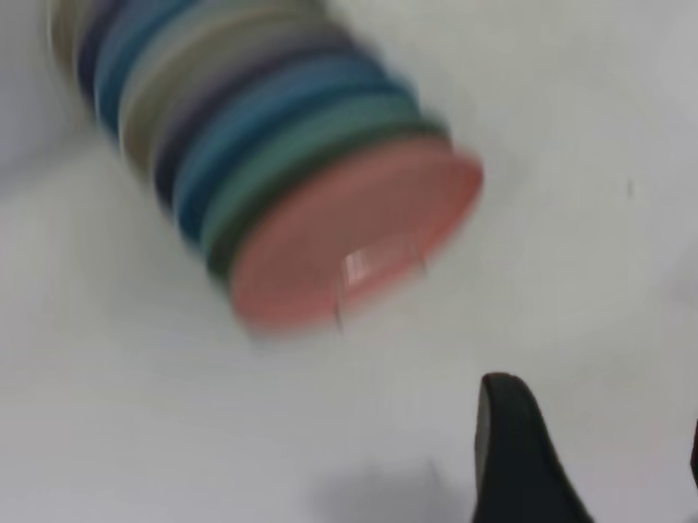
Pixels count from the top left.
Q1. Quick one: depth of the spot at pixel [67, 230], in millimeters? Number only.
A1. 589

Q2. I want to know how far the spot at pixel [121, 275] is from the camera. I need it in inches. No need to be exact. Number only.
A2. 23

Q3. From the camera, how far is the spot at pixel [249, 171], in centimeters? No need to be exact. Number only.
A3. 39

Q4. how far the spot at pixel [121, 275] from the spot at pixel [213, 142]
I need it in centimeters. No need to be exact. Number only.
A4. 23

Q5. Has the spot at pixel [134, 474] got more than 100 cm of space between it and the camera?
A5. Nope

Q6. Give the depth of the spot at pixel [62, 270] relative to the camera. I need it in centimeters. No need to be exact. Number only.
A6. 58

